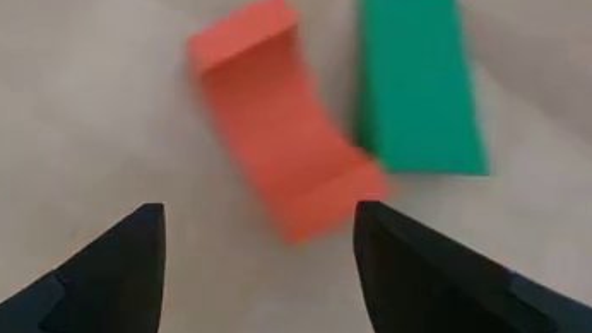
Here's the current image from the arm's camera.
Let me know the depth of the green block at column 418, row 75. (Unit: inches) 6.3
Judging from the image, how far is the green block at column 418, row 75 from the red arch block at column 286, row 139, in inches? 1.7
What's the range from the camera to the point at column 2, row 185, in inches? 6.0
